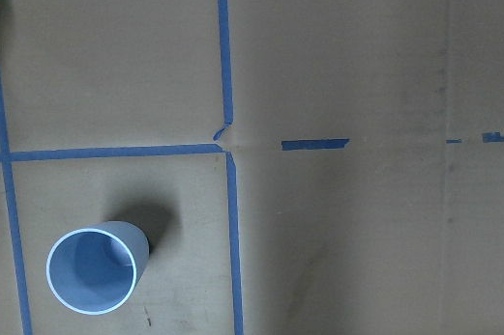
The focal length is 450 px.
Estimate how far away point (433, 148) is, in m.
0.49
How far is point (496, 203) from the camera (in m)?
0.51
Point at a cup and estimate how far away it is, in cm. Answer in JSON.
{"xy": [96, 265], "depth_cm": 47.6}
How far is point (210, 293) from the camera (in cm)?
51.1
